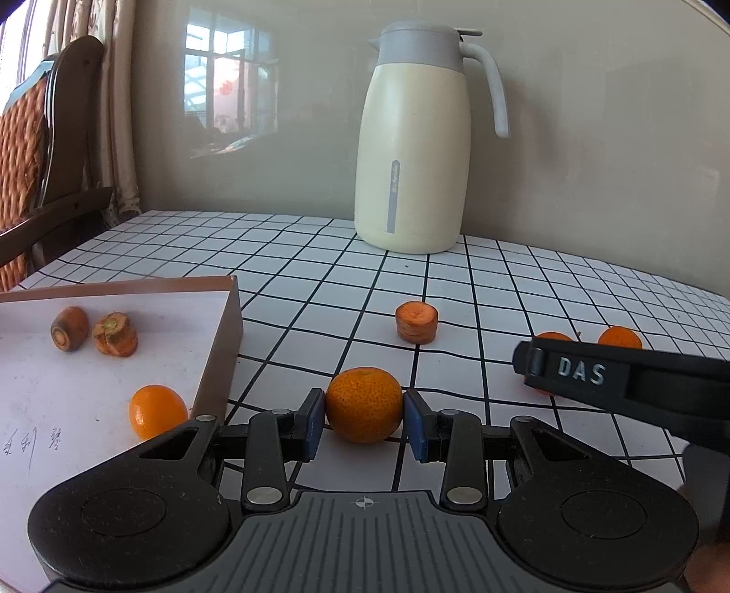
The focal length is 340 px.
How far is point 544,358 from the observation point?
118mm

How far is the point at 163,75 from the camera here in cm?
43.5

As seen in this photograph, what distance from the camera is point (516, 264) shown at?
1.248 feet

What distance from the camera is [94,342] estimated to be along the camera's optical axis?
0.186 meters

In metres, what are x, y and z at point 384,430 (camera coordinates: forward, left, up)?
(0.139, -0.008, -0.049)

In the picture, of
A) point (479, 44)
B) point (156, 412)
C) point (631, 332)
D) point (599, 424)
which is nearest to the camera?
point (156, 412)

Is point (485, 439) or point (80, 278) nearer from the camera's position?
point (485, 439)

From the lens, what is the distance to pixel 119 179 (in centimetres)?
50.5

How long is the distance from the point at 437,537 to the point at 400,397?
0.306 ft

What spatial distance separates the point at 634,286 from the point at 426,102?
1.184 ft

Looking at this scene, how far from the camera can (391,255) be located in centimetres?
37.7

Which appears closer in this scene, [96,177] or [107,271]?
[107,271]

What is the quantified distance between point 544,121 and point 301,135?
1.189 feet

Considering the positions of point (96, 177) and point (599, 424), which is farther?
point (96, 177)

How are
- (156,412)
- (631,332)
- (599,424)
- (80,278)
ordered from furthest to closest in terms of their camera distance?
(80,278) > (631,332) > (599,424) > (156,412)

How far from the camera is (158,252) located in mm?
366

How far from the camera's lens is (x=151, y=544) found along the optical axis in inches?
1.58

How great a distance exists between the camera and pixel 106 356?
19.5 centimetres

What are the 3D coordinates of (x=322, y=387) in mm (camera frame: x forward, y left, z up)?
(200, 25, -43)

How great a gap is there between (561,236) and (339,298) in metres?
0.377

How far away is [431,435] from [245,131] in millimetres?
549

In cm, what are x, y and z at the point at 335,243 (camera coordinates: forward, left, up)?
(39.8, 3.5, 8.6)

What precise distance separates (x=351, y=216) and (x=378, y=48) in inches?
10.24
